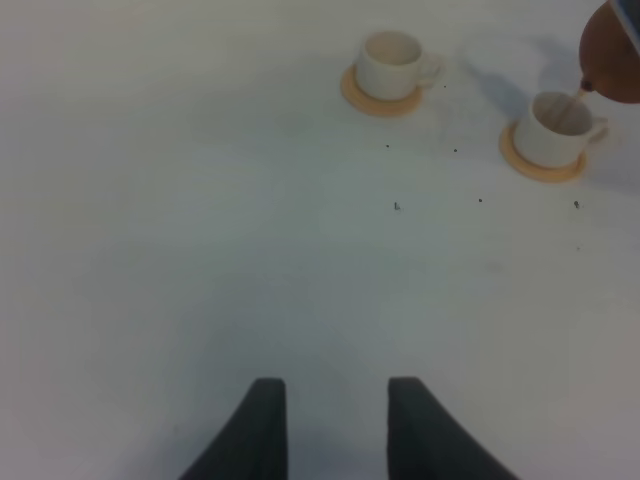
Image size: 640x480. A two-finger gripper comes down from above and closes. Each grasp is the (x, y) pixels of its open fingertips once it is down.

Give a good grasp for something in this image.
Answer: [[344, 68], [432, 82]]

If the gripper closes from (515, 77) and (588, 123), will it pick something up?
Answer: No

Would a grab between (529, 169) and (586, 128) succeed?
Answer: Yes

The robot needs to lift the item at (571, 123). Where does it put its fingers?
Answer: [[503, 124], [596, 160]]

